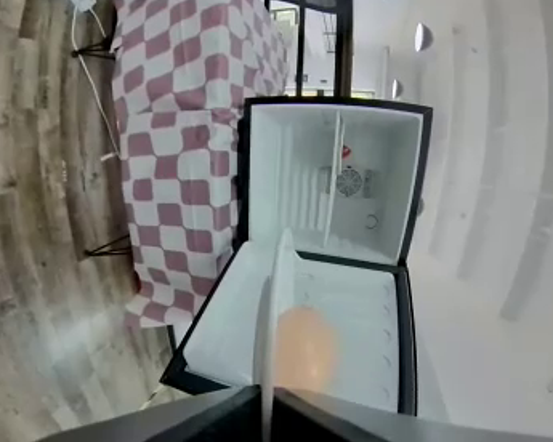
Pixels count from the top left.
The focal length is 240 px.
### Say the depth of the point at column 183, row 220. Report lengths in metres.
0.607 metres.

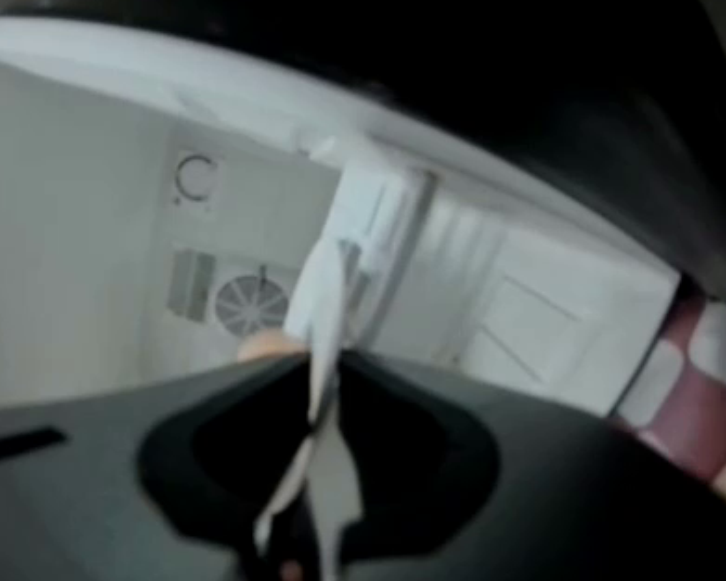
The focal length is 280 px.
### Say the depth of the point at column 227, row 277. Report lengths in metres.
0.272 metres.

